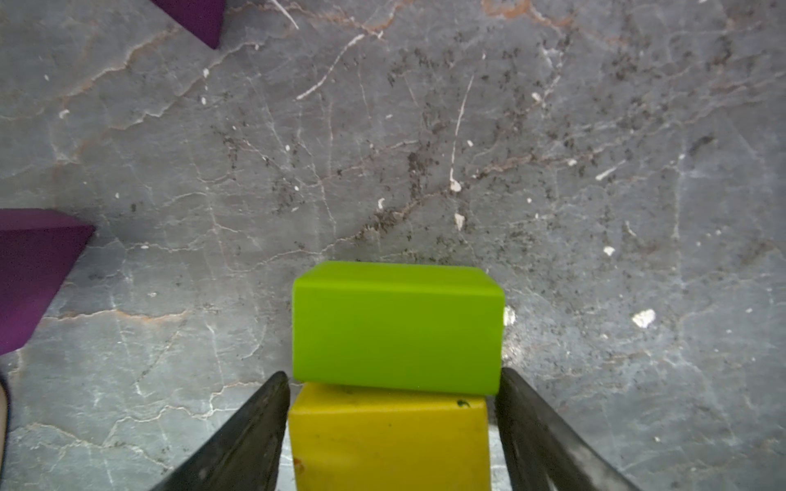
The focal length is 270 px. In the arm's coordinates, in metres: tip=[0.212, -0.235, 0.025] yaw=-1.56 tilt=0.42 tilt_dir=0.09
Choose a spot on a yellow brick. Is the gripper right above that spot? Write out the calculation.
Yellow brick: at (389, 438)
Going straight down, the gripper lands at: (392, 389)
Error right in the picture ≈ 0.000 m
Error up in the picture ≈ 0.000 m
Picture right, in the arm's axes = (cos(yaw), sin(yaw)) = (cos(-1.56), sin(-1.56)) = (0.011, -1.000)
Picture up, in the arm's axes = (-sin(yaw), cos(yaw)) = (1.000, 0.011)
Move = error right × picture right + error up × picture up = 0.000 × (0.011, -1.000) + 0.000 × (1.000, 0.011) = (0.000, 0.000) m
Target = tip + move = (0.212, -0.235) + (0.000, 0.000) = (0.212, -0.235) m
Length of the move = √(0.000² + 0.000²) = 0.000 m
Lined up (within 0.02 m)? 0.000 < 0.02, so yes
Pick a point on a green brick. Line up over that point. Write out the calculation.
Green brick: at (397, 327)
Going straight down, the gripper lands at: (392, 389)
Error right in the picture ≈ 0.002 m
Error up in the picture ≈ 0.028 m
Picture right, in the arm's axes = (cos(yaw), sin(yaw)) = (cos(-1.56), sin(-1.56)) = (0.011, -1.000)
Picture up, in the arm's axes = (-sin(yaw), cos(yaw)) = (1.000, 0.011)
Move = error right × picture right + error up × picture up = 0.002 × (0.011, -1.000) + 0.028 × (1.000, 0.011) = (0.028, -0.002) m
Target = tip + move = (0.212, -0.235) + (0.028, -0.002) = (0.240, -0.237) m
Length of the move = √(0.028² + (-0.002)²) = 0.028 m
Lined up already (within 0.02 m)? 0.028 ≥ 0.02, so no
